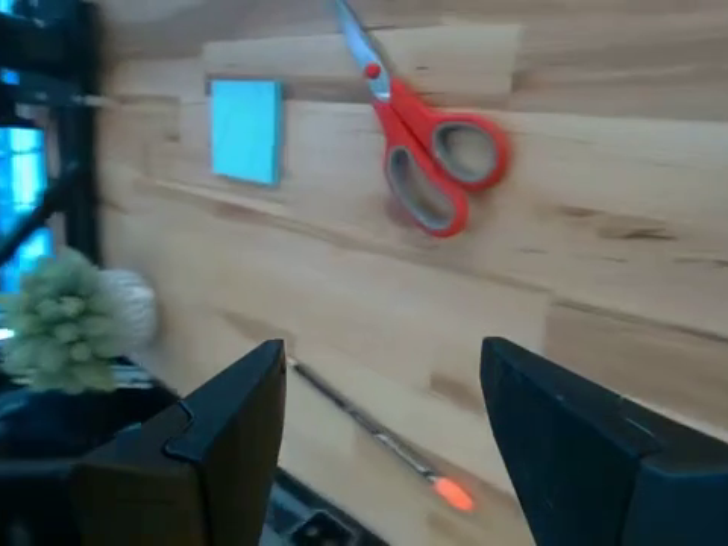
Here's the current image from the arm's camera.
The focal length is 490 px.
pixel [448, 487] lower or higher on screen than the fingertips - lower
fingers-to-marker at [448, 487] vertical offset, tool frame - 18.9cm down
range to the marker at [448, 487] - 32.4cm
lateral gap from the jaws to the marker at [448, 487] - 5.7cm to the right
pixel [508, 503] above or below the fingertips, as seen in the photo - below
